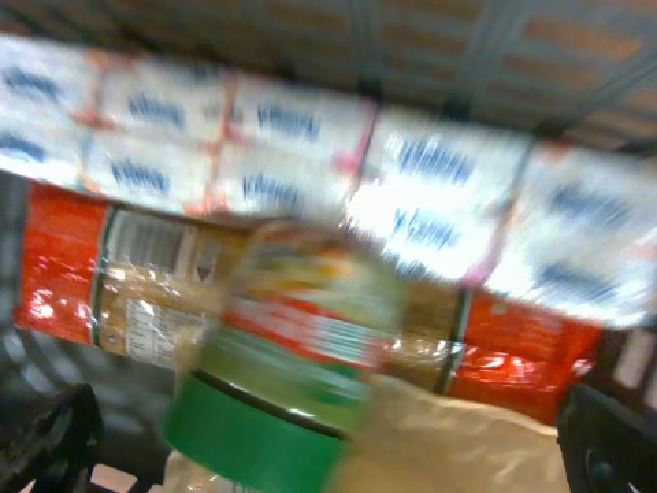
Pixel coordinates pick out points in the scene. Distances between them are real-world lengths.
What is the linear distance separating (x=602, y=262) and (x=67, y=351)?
0.951 ft

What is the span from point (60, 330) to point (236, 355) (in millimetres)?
179

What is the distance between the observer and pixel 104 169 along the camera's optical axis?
16.8 centimetres

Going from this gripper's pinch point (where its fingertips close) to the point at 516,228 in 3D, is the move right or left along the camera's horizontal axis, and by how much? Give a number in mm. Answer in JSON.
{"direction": "right", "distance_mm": 60}

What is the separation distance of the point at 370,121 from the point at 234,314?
0.079 meters

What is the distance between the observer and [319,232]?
0.155 meters

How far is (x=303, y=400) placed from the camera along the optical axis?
137 mm

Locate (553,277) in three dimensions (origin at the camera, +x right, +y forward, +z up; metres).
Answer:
(0.074, 0.144, -0.010)

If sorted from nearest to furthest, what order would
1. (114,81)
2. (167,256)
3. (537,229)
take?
(537,229) < (114,81) < (167,256)

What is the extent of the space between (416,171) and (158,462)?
0.241m

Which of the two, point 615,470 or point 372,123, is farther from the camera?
point 372,123

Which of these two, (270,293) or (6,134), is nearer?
(270,293)

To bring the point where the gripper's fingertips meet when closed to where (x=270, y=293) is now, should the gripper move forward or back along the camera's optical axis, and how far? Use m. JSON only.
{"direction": "forward", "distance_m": 0.050}

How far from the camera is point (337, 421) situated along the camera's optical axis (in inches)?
5.53

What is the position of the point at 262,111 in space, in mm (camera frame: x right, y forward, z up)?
(-23, 157, 48)

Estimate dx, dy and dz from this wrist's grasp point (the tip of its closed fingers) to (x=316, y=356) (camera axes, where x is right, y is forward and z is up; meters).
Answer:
(-0.005, 0.046, 0.000)

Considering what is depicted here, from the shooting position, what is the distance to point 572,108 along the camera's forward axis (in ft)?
0.441

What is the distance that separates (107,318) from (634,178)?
260 mm

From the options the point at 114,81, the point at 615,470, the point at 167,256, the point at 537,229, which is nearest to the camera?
the point at 615,470

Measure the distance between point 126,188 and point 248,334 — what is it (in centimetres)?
7.5

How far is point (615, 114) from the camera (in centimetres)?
13.1

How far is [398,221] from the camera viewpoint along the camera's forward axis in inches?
5.91

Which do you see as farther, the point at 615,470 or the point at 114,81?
the point at 114,81

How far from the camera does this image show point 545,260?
5.65 inches

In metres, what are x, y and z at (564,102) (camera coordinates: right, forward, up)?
(0.071, 0.132, 0.044)

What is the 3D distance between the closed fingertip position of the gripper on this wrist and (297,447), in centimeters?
4.8

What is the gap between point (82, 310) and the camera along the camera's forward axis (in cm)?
25.7
